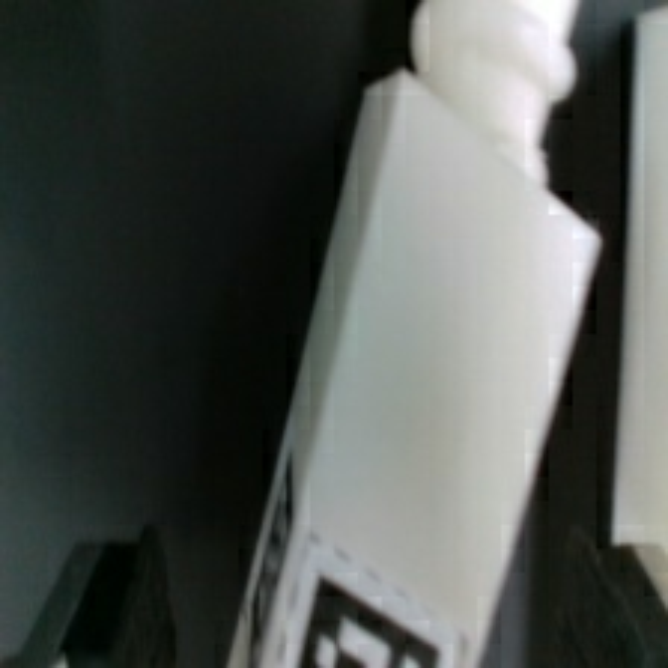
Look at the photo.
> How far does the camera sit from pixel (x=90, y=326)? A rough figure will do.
4 in
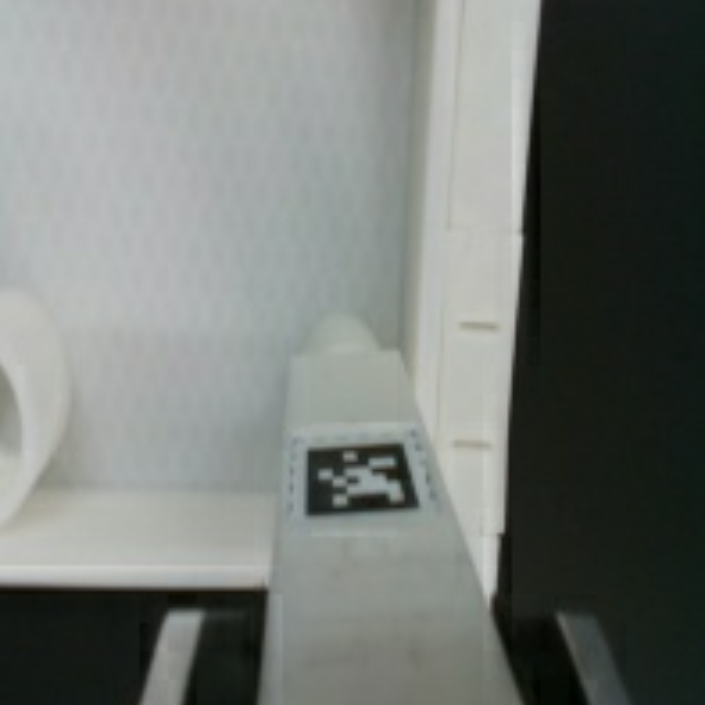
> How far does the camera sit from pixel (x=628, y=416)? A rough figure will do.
8 in
